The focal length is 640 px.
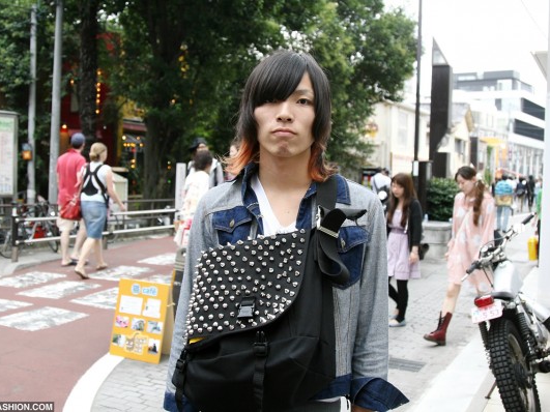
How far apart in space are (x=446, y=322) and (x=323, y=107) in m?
5.45

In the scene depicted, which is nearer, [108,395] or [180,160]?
[108,395]

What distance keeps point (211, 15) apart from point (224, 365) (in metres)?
16.6

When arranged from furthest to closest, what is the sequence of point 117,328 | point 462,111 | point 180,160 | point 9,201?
point 462,111 → point 180,160 → point 9,201 → point 117,328

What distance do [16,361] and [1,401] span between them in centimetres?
102

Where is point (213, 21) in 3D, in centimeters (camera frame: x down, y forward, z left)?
(-507, 1747, 167)

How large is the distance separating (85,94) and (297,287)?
1637 centimetres

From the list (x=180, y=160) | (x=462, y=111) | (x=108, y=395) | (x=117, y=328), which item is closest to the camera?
(x=108, y=395)

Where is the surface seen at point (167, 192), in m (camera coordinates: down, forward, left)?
(-0.45, 20.65, 3.49)

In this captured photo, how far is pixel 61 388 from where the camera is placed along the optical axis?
16.8 ft

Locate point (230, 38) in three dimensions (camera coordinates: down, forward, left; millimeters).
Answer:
(-4781, 18222, 1273)

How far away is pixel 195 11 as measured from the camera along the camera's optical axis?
17.2m

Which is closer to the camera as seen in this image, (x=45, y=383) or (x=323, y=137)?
(x=323, y=137)

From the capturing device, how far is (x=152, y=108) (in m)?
18.7

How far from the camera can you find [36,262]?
35.0ft

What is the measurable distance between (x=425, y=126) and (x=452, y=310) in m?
45.4

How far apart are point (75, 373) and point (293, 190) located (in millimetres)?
4167

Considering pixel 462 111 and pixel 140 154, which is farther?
pixel 462 111

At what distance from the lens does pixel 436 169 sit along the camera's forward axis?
22765mm

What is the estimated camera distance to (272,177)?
209 centimetres

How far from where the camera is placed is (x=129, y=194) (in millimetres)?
25549

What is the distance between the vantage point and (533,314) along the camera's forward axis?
491cm

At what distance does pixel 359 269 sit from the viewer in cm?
196
